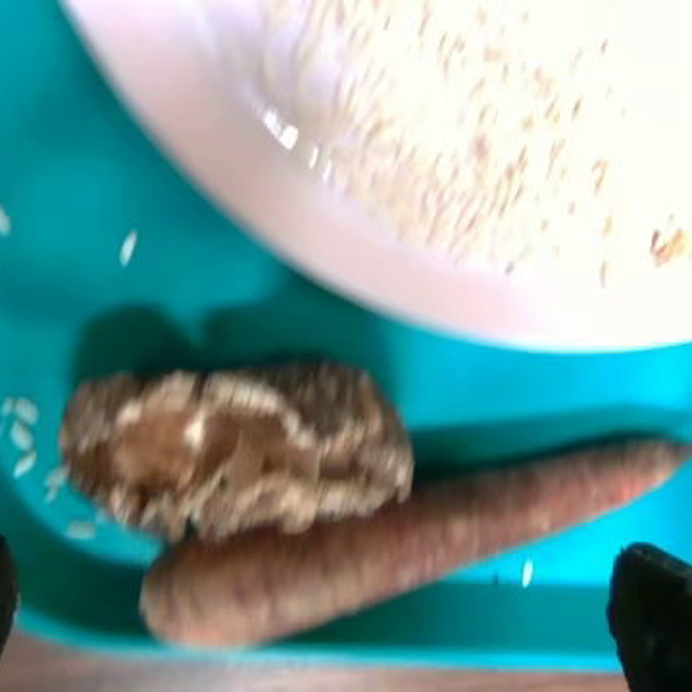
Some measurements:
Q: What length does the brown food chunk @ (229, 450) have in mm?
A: 68 mm.
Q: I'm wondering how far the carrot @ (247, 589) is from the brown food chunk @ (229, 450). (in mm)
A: 30 mm.
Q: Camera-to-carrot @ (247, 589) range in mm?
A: 127 mm.
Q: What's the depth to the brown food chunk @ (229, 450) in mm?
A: 120 mm.
